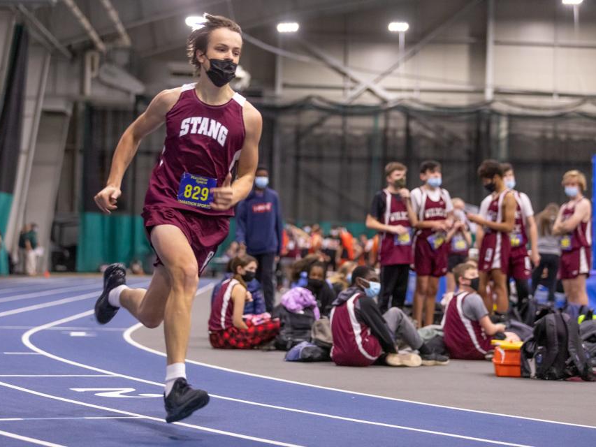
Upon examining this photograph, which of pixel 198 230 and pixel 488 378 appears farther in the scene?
pixel 488 378

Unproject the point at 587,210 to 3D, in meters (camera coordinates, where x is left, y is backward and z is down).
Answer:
(-3.05, -10.28, -0.14)

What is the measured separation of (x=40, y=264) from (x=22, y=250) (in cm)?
170

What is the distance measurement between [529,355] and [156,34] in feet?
88.0

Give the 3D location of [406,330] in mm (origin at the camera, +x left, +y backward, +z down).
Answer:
(-906, -8098, 892)

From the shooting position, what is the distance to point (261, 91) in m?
32.3

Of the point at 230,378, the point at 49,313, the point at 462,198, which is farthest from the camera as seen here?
the point at 462,198

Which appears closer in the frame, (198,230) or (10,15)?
(198,230)

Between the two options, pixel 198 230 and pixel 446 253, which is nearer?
pixel 198 230

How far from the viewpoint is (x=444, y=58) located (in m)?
33.2

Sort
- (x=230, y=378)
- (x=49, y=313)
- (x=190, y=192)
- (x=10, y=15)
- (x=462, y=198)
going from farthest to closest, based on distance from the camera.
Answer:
(x=462, y=198)
(x=10, y=15)
(x=49, y=313)
(x=230, y=378)
(x=190, y=192)

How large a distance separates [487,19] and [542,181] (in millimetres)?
6129

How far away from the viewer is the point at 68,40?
89.2 feet

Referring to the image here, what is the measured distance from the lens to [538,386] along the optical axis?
6850mm

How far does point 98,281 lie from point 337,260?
6614 mm

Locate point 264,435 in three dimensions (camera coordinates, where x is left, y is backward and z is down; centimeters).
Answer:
(15, -445, 97)

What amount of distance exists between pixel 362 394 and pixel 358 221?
998 inches

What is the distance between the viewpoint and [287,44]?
3347cm

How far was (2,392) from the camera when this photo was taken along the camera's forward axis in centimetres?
569

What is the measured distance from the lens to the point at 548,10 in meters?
33.3

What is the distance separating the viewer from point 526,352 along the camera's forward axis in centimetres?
745

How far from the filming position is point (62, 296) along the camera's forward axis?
18.0m

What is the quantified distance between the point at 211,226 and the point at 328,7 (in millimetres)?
27615
